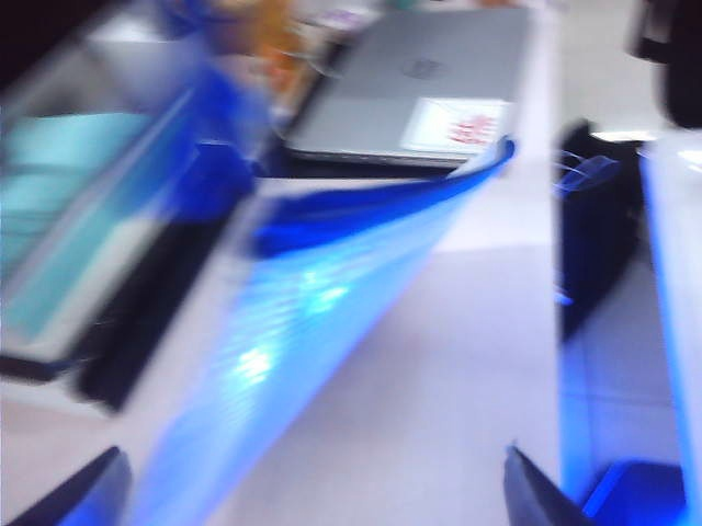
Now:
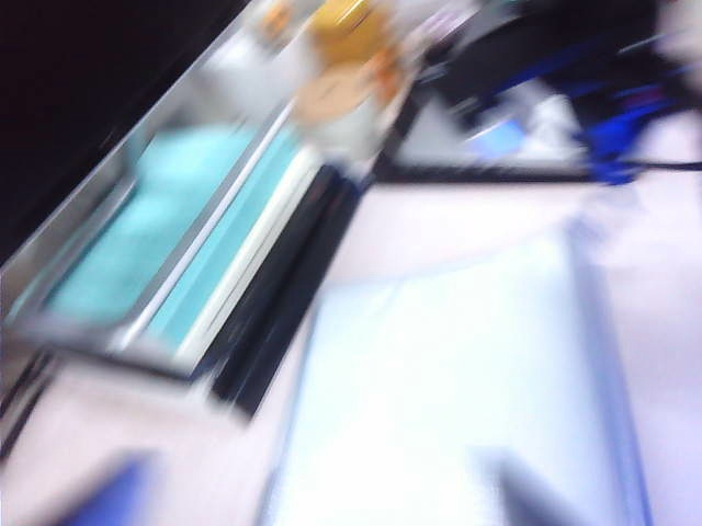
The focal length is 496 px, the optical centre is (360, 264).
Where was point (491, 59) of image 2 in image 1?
moved
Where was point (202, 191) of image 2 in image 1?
[75, 174]
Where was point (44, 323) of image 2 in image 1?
out of view
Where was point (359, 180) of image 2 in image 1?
[247, 168]
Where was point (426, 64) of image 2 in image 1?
[318, 58]
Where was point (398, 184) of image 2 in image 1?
[287, 173]
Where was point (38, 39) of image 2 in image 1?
out of view
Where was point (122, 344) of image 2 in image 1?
out of view
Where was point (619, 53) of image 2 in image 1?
moved
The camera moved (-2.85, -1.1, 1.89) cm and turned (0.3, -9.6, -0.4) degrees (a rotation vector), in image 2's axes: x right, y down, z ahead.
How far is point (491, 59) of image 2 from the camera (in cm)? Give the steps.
In image 1: it moved, so can't triangulate
Depth by eye ≈ 25.0 cm
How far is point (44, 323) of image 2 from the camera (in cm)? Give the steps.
In image 1: out of view, so can't triangulate
Depth by eye ≈ 39.9 cm
